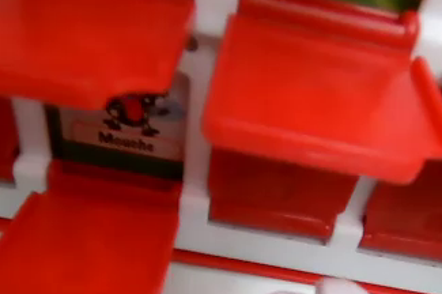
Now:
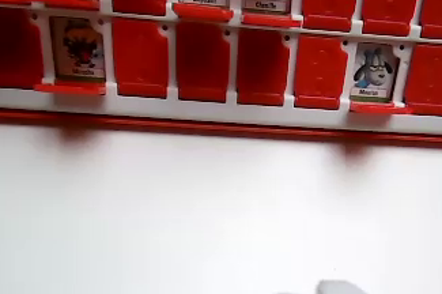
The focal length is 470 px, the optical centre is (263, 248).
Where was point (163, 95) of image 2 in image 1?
[320, 235]
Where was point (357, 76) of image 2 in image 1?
out of view
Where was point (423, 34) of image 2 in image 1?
out of view
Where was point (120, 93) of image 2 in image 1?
[213, 216]
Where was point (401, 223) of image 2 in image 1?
out of view
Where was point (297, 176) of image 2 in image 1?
out of view
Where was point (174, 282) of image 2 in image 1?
out of view
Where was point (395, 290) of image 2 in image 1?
out of view
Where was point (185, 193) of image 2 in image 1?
out of view
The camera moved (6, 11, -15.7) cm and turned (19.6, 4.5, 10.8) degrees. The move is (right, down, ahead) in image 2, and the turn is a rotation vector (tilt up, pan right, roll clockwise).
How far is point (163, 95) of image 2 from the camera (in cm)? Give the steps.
In image 1: (320, 235)
Lens distortion: small
Without the rotation = (320, 235) rotated by (-19.6, -4.5, -10.8) degrees = (297, 392)
Shift in y = 392 - 95 = 297 px
Pixels from centre = 392 - 248 = 144 px
Depth = (focal length · move down - pixels from centre · move ahead) / shift = (470 · 11 - 144 · (-15.7)) / 297 = (5170 - (-2260.8)) / 297 = 7430.8 / 297 = 25.0 cm
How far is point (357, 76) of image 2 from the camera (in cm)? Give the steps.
In image 1: out of view, so can't triangulate
Estimated depth ≈ 25.9 cm
